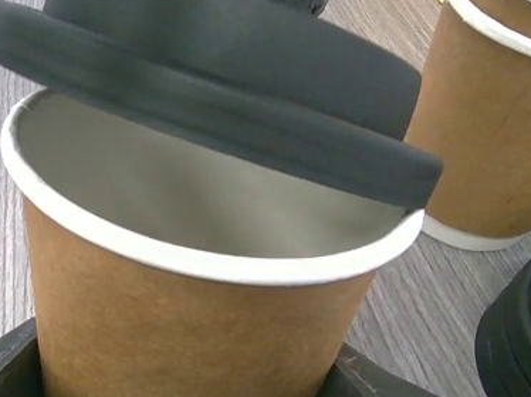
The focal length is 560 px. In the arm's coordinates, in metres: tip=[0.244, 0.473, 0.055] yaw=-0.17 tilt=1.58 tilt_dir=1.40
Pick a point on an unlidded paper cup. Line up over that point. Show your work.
Unlidded paper cup: at (528, 104)
Where the gripper would land: (174, 340)
Gap right in the image ~ 0.106 m
Gap up in the image ~ 0.068 m
Image right, in the arm's axes = (cos(yaw), sin(yaw)) = (cos(-0.17), sin(-0.17)) = (0.986, -0.169)
Image up, in the arm's axes = (-sin(yaw), cos(yaw)) = (0.169, 0.986)
Move = gap right * image right + gap up * image up = 0.106 * (0.986, -0.169) + 0.068 * (0.169, 0.986) = (0.116, 0.049) m
New position = tip + move = (0.244, 0.473) + (0.116, 0.049) = (0.360, 0.522) m
Length of the move = sqrt(0.116**2 + 0.049**2) = 0.126 m
Lined up to begin with (within 0.02 m)? 0.126 >= 0.02, so no
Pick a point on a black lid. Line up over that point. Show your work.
Black lid: at (276, 132)
Where the gripper would land: (174, 340)
Gap right in the image ~ 0.006 m
Gap up in the image ~ -0.027 m, ignoring height (the point only appears above the landing spot because of the viewpoint)
Image right, in the arm's axes = (cos(yaw), sin(yaw)) = (cos(-0.17), sin(-0.17)) = (0.986, -0.169)
Image up, in the arm's axes = (-sin(yaw), cos(yaw)) = (0.169, 0.986)
Move = gap right * image right + gap up * image up = 0.006 * (0.986, -0.169) + (-0.027) * (0.169, 0.986) = (0.001, -0.028) m
New position = tip + move = (0.244, 0.473) + (0.001, -0.028) = (0.245, 0.445) m
Length of the move = sqrt(0.001**2 + (-0.028)**2) = 0.028 m
Lined up to begin with (within 0.02 m)? 0.028 >= 0.02, so no
